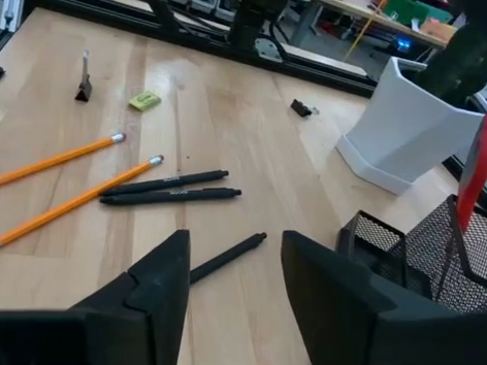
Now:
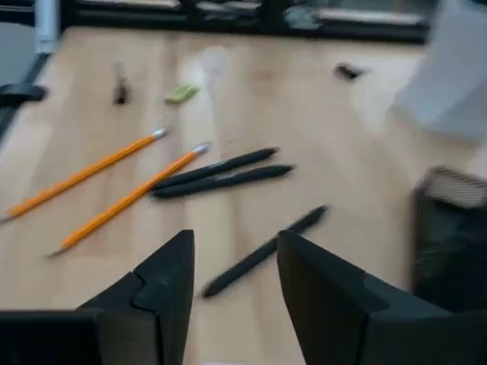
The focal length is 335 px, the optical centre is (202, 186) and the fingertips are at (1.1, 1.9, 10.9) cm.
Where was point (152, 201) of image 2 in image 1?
[100, 207]
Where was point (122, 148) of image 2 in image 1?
[78, 148]
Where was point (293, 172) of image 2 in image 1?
[240, 197]
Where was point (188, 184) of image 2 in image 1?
[141, 194]
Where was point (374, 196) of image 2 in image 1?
[307, 230]
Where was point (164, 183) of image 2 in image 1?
[116, 189]
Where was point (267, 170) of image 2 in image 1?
[220, 191]
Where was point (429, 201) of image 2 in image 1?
[352, 241]
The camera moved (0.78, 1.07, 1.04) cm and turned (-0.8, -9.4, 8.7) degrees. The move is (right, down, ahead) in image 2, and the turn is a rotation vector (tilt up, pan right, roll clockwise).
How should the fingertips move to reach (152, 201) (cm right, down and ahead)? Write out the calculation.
In image 1: (100, 207)
Lens distortion: small
Without the rotation = (100, 207) rotated by (0.8, 9.4, -8.7) degrees = (161, 212)
Parallax in y = 212 - 201 = 11 px
Pixels from centre = 212 - 186 = 26 px
Depth = (focal length · move down - pixels from centre · move ahead) / parallax = (335 · 1.07 - 26 · 1.04) / 11 = (358.45 - 27.04) / 11 = 331.41 / 11 = 30.1 cm
Right of the camera = (x - centre x) · depth / focal length = (152 - 202) · 30.1 / 335 = -4.5 cm
Down from the camera = (y - centre y) · depth / focal length = (201 - 186) · 30.1 / 335 = 1.3 cm
From the fingertips = (right, down, depth) - fingertips = (-4.5, 1.3, 30.1) - (1.1, 1.9, 10.9) = (-5.6, -0.6, 19.2) cm
Between the fingers? no
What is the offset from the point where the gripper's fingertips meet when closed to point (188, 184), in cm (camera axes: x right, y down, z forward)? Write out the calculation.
In image 1: (141, 194)
Lens distortion: small, but the point shifts too little to triangulate reliably
Estimated depth ≈ 30.6 cm
Right of the camera = (x - centre x) · depth / focal length = (188 - 202) · 30.6 / 335 = -1.3 cm
Down from the camera = (y - centre y) · depth / focal length = (184 - 186) · 30.6 / 335 = -0.2 cm
From the fingertips = (right, down, depth) - fingertips = (-1.3, -0.2, 30.6) - (1.1, 1.9, 10.9) = (-2.4, -2.1, 19.7) cm
Between the fingers? no
